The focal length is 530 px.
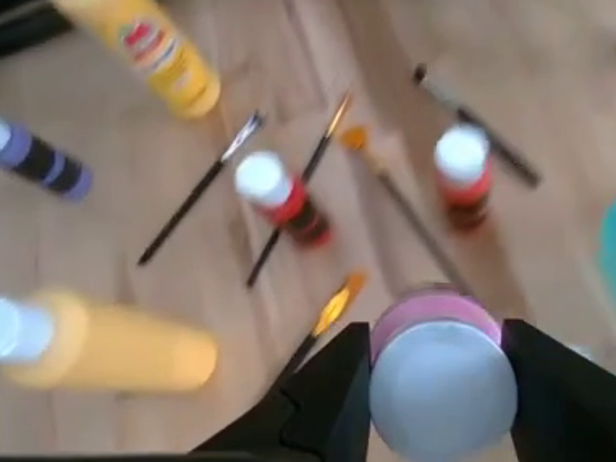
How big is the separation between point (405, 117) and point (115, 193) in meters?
0.25

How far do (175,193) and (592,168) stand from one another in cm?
32.7

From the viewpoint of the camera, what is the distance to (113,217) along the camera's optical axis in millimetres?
465

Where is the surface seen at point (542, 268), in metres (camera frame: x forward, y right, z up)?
(0.338, 0.160, -0.026)

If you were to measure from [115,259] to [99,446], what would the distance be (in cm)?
14.3

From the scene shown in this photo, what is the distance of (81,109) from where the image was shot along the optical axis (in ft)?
1.70

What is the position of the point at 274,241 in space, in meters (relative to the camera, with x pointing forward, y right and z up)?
(0.407, -0.024, -0.008)

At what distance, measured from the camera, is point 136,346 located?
11.96 inches

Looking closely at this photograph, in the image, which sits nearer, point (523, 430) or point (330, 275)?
point (523, 430)

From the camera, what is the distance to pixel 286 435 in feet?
0.20

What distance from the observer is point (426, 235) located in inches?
14.57

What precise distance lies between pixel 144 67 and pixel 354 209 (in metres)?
0.18

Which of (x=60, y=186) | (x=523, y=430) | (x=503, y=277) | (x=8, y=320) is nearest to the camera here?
(x=523, y=430)

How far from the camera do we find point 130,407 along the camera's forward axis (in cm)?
40.2

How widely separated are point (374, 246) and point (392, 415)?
29.7cm

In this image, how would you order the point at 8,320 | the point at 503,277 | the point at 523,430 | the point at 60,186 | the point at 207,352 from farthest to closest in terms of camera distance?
the point at 60,186, the point at 207,352, the point at 503,277, the point at 8,320, the point at 523,430

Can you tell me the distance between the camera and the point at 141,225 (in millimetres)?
454

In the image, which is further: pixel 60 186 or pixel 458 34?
pixel 60 186

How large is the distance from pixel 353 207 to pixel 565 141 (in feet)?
0.54

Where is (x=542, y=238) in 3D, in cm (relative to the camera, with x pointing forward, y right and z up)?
(34.4, 16.3, -0.5)

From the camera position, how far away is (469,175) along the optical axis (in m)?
0.28

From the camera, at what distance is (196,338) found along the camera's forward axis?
373 mm

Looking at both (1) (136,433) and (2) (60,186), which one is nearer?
(1) (136,433)
